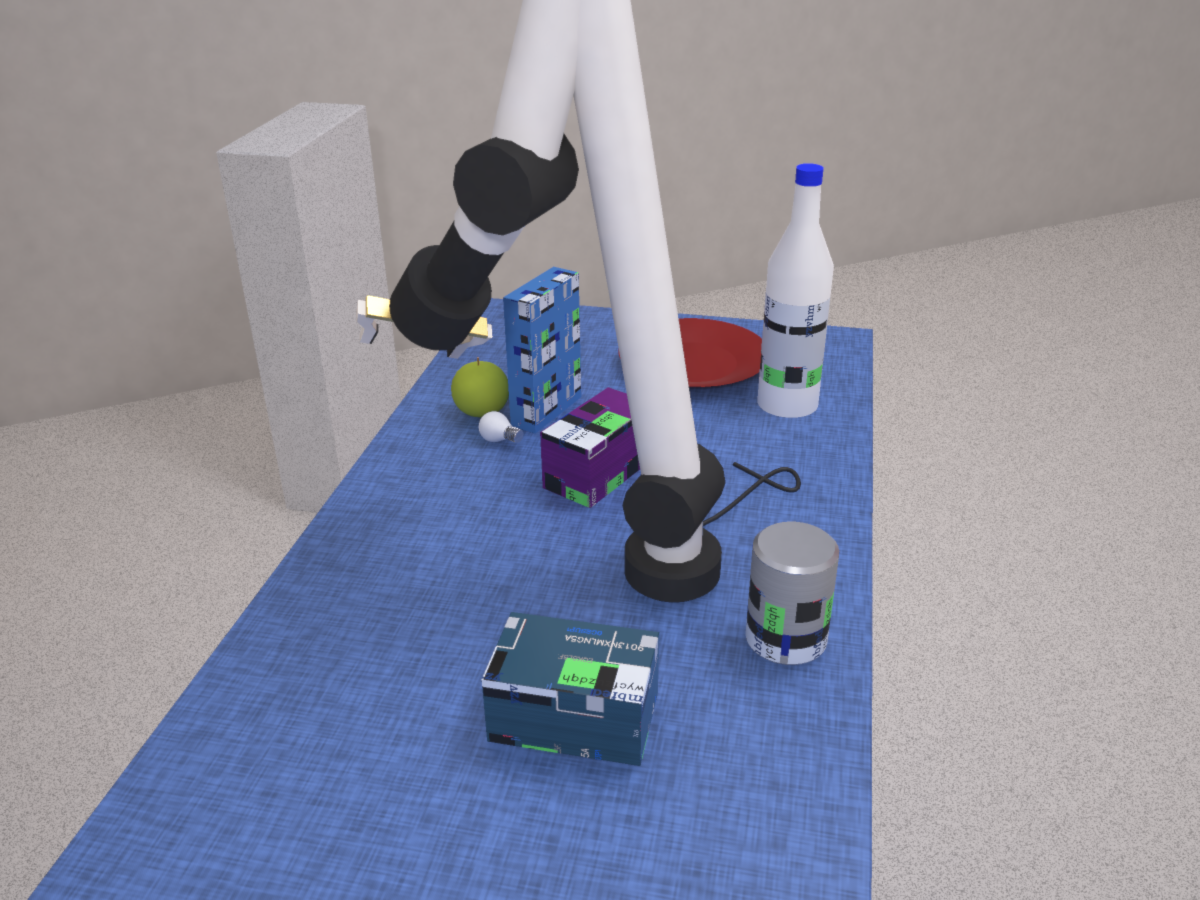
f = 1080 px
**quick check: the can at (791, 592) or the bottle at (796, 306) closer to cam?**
The can

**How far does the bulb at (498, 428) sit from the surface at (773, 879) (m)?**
~0.64 meters

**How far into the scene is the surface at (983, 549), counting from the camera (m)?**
~2.63 meters

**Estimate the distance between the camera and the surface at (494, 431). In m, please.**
~1.27 meters

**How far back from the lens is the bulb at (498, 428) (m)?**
~1.27 meters

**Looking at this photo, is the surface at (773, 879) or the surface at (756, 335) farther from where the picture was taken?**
The surface at (756, 335)

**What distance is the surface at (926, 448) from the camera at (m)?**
~3.03 meters

